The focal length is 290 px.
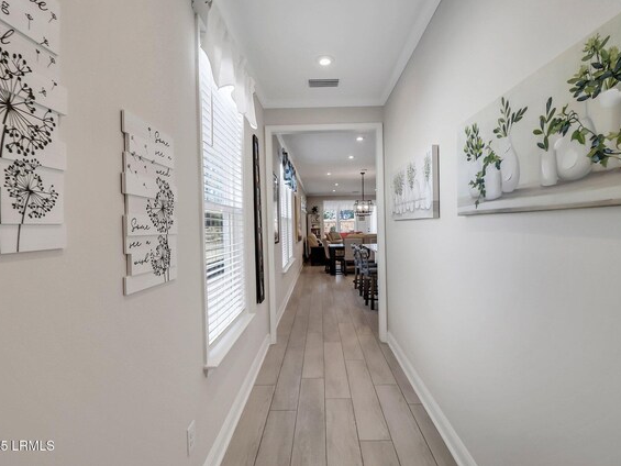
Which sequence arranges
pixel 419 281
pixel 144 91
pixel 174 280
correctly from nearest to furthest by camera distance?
1. pixel 144 91
2. pixel 174 280
3. pixel 419 281

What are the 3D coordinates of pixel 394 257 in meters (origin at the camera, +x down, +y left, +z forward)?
(0.26, -0.87, 3.01)

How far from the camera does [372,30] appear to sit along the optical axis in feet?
6.75

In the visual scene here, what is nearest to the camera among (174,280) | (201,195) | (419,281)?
(174,280)

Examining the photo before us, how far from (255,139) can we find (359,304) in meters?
3.09

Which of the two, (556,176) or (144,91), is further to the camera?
(144,91)

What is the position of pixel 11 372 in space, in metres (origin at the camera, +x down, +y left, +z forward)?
(0.26, 0.56, 0.57)

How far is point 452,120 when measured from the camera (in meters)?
1.61

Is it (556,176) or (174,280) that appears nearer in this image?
(556,176)

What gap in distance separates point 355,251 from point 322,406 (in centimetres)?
350

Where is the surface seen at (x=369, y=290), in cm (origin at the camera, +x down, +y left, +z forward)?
(93, -97, 473)

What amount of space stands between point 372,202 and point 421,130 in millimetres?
8350

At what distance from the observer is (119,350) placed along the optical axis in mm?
879

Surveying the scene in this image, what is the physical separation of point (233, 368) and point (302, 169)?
5.71 metres

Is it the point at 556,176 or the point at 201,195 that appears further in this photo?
the point at 201,195

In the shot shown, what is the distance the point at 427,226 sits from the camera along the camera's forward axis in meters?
2.02

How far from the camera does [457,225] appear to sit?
1569 mm

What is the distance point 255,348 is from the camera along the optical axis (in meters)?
2.63

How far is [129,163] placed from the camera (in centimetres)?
93

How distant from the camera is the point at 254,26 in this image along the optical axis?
203 cm

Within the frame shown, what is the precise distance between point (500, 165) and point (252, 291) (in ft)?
6.92

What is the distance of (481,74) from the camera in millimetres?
1297

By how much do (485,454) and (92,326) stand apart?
1.67m
